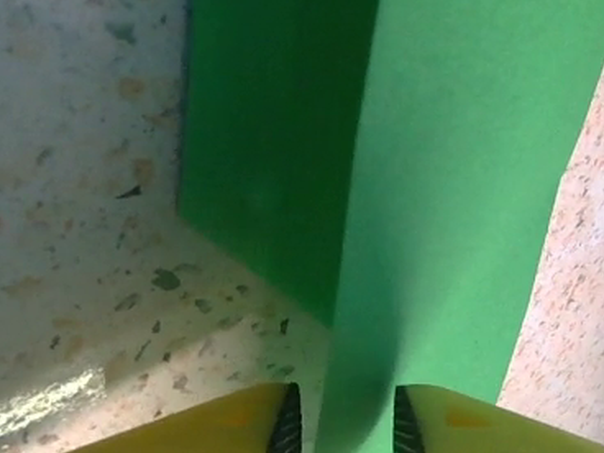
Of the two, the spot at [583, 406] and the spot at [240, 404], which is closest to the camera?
The spot at [240, 404] is closest.
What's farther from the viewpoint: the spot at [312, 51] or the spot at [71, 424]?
The spot at [71, 424] is deeper.
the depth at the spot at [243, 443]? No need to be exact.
About 7 centimeters.
